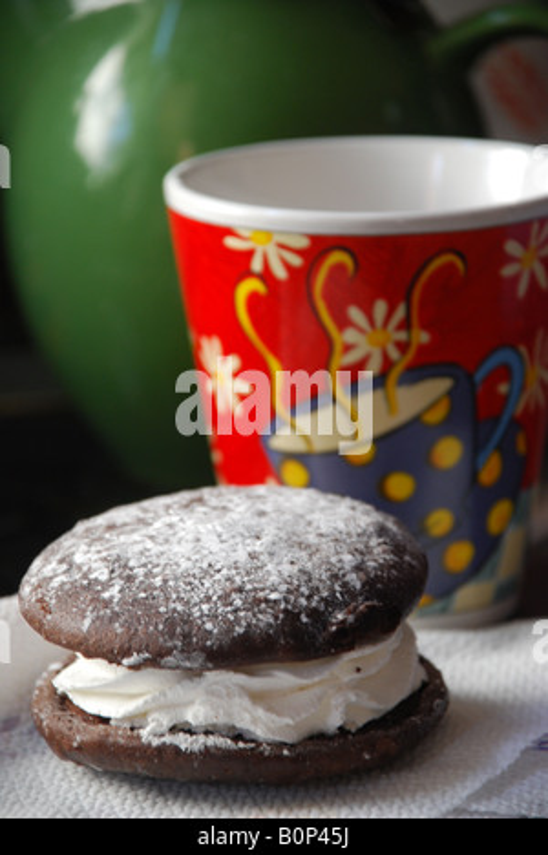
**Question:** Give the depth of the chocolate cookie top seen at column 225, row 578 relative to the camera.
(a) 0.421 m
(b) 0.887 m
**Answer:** (a)

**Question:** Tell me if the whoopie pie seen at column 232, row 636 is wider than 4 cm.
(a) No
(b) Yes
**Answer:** (b)

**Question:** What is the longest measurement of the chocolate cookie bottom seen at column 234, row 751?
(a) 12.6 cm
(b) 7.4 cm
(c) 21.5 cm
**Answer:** (b)

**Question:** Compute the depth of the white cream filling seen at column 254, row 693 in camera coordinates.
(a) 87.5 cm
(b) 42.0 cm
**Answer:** (b)

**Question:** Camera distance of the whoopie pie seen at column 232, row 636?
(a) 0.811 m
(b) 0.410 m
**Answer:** (b)

